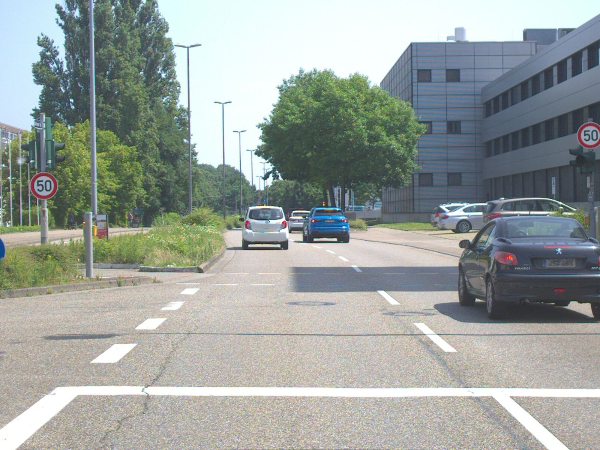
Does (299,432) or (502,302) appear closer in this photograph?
(299,432)

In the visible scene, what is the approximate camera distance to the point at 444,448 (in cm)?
819

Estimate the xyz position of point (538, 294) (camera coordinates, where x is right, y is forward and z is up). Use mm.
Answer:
(2919, 15699, -840)

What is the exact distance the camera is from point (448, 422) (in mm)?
9073

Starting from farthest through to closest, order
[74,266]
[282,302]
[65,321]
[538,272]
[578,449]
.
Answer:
[74,266], [282,302], [65,321], [538,272], [578,449]

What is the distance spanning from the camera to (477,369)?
11972 millimetres

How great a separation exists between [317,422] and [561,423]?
5.67ft

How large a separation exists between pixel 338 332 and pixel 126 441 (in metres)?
7.43

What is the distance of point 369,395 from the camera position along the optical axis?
34.1 feet

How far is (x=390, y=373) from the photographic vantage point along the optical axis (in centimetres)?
1180

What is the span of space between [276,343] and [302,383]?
3.09m

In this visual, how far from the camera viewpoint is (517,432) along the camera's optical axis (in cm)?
862

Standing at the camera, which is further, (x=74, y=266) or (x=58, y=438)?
(x=74, y=266)

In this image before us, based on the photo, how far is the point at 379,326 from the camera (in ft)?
53.3

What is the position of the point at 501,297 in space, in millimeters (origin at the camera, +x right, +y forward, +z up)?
(2699, 17191, -963)

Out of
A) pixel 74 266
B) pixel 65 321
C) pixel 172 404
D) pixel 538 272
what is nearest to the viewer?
pixel 172 404

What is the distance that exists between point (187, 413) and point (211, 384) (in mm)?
1405

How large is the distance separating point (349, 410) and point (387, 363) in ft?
9.19

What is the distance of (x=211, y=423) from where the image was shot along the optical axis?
8.95 m

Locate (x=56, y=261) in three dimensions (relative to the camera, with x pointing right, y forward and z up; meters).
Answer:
(-4.28, 22.62, -0.65)

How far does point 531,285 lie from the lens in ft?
51.6

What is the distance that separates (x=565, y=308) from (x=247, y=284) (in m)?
9.69

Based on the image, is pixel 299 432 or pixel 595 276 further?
pixel 595 276
